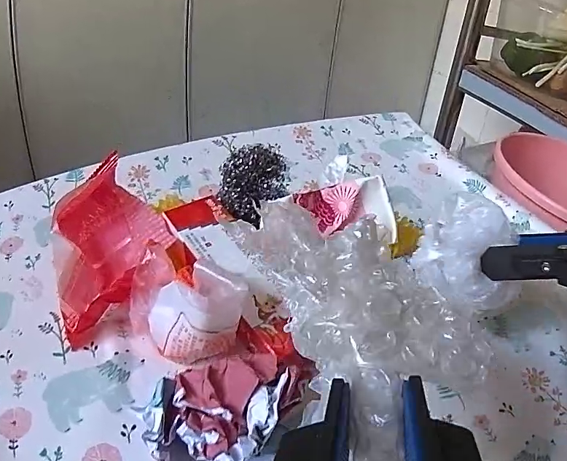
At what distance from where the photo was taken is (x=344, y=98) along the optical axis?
1.246 meters

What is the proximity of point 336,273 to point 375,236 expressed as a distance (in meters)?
0.021

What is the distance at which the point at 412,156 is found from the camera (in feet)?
1.514

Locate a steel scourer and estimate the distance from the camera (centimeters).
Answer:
(253, 181), 30.3 centimeters

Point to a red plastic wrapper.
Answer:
(104,252)

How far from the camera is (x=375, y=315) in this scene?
5.22 inches

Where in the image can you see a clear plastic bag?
[457,230]

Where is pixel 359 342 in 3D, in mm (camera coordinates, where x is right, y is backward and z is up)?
(22, -127, -33)

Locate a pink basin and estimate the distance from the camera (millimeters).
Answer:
(564,184), 545 millimeters

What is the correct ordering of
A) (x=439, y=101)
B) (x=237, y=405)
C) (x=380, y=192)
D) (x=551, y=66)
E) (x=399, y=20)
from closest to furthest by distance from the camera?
(x=237, y=405)
(x=380, y=192)
(x=551, y=66)
(x=399, y=20)
(x=439, y=101)

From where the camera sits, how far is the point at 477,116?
121.0 cm

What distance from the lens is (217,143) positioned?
17.14 inches

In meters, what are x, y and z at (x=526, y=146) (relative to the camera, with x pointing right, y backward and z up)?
(0.317, -0.530, 0.119)

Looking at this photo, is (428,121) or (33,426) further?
(428,121)

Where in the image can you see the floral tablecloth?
[16, 441]

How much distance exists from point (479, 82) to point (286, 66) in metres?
0.545

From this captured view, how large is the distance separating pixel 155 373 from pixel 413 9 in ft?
4.050

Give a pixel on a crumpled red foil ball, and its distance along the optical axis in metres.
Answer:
(227, 412), 0.172 metres

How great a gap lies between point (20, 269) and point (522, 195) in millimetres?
467

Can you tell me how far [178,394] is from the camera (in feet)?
0.590

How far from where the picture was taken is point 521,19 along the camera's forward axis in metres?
0.614

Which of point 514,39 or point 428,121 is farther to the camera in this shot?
point 428,121

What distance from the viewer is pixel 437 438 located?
81 mm
